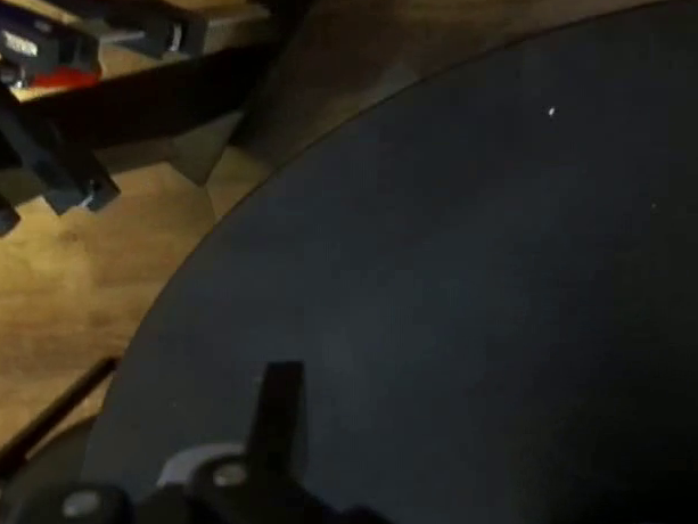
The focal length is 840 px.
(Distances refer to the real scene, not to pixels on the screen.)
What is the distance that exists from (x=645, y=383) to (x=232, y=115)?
85.2 centimetres

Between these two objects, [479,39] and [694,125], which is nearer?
[694,125]

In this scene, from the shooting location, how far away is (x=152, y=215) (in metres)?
1.48

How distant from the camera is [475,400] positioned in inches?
21.96

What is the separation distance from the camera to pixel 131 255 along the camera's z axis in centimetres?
150.9

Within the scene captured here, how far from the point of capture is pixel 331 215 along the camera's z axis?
545 millimetres

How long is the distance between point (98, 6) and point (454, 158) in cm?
21.6

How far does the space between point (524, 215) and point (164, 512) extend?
0.42m

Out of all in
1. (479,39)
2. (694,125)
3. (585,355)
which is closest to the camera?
(694,125)

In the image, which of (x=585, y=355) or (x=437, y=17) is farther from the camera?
(x=437, y=17)

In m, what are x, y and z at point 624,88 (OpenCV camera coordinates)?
(0.157, -0.098, 0.476)

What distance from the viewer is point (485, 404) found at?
0.56 metres

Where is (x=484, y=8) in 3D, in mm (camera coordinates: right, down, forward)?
(197, -365, 1230)

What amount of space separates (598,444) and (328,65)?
35.42 inches

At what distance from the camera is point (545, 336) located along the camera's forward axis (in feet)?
1.74

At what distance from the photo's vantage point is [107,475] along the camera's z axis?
2.166 feet

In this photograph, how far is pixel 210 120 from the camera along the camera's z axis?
1173 mm

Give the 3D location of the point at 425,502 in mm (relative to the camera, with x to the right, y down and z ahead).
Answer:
(55, 174, 593)

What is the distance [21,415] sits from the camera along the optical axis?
5.542 feet

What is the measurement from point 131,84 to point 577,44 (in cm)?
62.7

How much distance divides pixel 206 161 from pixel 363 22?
1.054 feet

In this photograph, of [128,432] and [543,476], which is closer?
[543,476]

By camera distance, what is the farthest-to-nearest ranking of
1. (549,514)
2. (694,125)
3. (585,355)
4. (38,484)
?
(38,484), (549,514), (585,355), (694,125)
